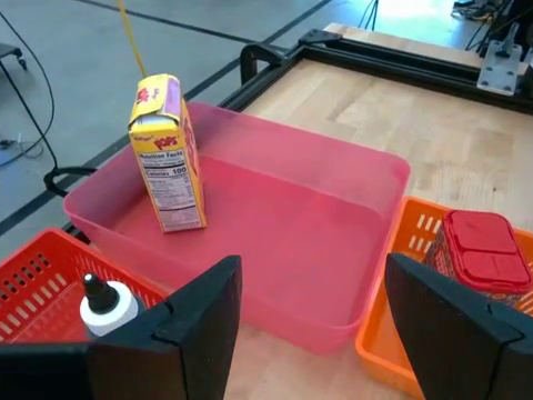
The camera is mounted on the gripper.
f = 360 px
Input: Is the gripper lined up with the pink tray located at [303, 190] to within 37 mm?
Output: no
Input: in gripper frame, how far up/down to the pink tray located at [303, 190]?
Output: 67 mm down
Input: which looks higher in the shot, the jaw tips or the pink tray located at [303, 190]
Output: the pink tray located at [303, 190]
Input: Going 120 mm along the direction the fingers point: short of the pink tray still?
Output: yes
